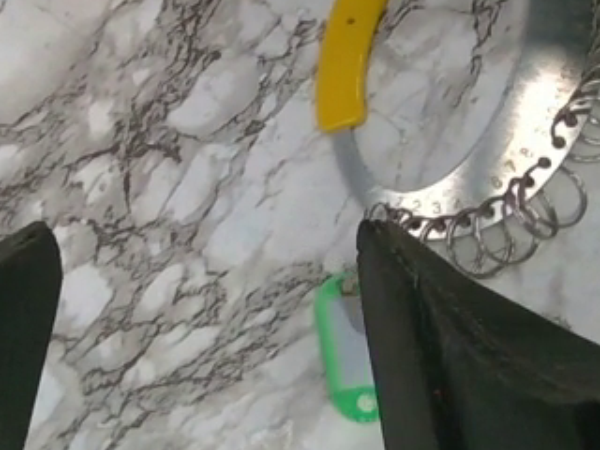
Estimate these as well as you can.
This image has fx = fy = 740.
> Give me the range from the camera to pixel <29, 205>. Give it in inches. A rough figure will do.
11in
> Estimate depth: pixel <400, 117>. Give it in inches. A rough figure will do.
10in
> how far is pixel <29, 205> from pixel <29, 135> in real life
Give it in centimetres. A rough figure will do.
3cm
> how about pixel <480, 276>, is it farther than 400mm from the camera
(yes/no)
No
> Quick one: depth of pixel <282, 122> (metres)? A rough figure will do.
0.27m
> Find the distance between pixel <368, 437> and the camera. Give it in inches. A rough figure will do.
10in
